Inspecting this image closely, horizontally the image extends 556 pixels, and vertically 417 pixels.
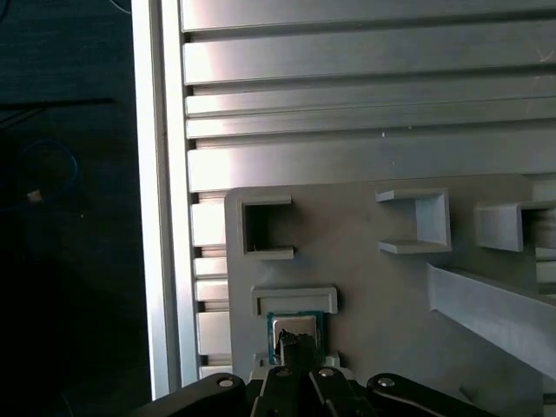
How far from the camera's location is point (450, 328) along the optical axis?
0.24 m

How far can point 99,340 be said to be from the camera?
111.2 cm

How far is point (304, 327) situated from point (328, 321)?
22mm

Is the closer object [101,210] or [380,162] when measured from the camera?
[380,162]

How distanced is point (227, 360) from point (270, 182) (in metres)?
0.14

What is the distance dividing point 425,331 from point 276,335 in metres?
0.11

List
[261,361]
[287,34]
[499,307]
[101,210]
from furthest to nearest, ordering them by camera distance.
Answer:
[101,210], [287,34], [261,361], [499,307]

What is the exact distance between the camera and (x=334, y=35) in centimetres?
25.1

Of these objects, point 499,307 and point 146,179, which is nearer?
point 499,307

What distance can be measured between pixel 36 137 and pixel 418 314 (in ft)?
4.27

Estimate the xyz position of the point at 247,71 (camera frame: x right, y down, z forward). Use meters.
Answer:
(-0.023, -0.104, 0.252)

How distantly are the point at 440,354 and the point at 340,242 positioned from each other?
106mm

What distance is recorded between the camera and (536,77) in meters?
0.25

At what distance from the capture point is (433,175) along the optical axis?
248 mm

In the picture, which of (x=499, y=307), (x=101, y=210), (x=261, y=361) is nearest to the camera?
(x=499, y=307)

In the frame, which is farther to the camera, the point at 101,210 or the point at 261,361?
the point at 101,210

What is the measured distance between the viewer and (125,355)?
1109 mm

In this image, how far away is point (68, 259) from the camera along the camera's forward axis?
1.11 metres

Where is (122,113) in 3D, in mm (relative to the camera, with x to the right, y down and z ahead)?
(-506, -324, 1111)

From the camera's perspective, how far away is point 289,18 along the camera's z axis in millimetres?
252

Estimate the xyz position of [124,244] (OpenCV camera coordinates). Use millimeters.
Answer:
(-498, 103, 1108)

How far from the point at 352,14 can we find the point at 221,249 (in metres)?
0.20

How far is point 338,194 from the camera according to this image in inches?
9.59
